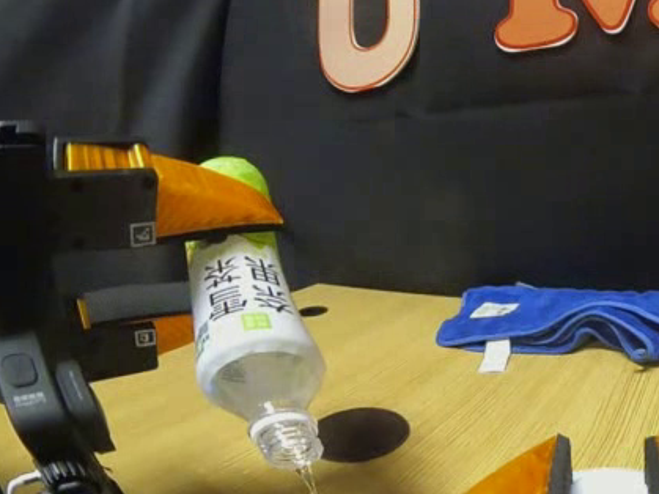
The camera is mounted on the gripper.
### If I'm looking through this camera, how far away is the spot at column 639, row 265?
501mm or so.

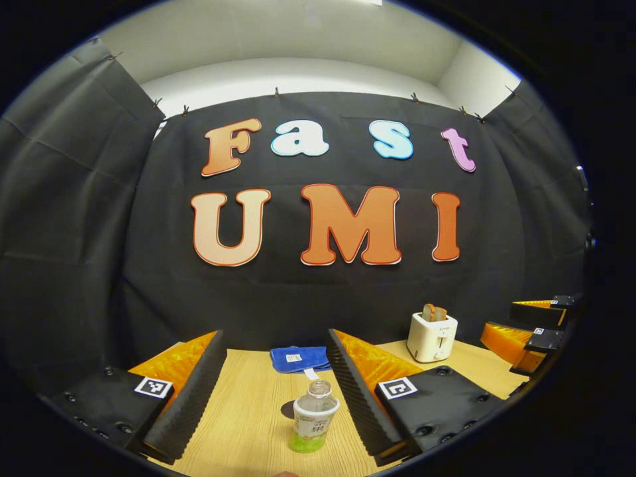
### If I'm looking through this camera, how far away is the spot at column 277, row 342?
648mm or so.

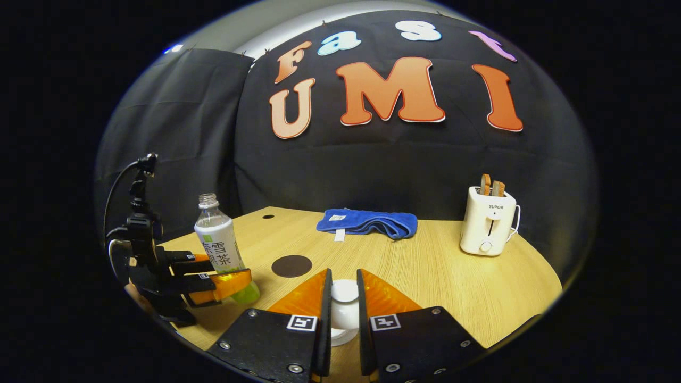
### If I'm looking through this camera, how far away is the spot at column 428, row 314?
61mm or so.

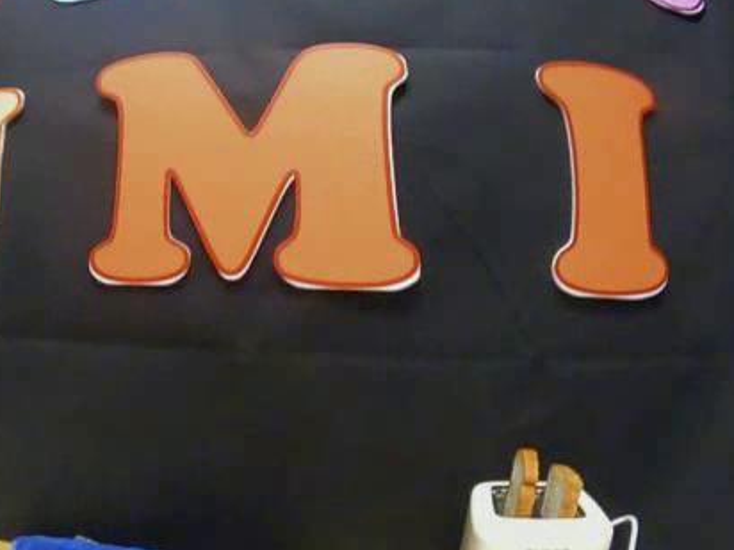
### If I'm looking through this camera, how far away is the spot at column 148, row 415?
546mm or so.

